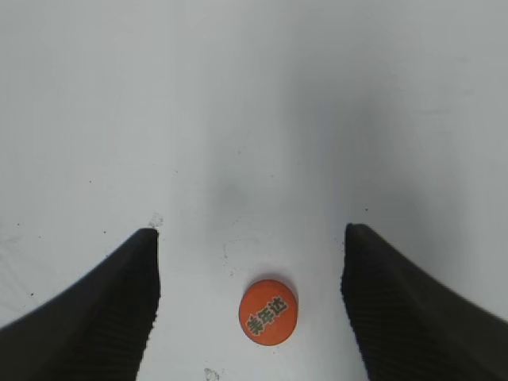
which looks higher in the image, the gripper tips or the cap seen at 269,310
the gripper tips
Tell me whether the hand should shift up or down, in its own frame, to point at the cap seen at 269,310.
down
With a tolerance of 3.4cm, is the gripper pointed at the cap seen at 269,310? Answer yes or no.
no
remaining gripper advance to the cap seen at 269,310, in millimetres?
33mm
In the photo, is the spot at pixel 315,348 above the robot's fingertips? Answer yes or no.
no
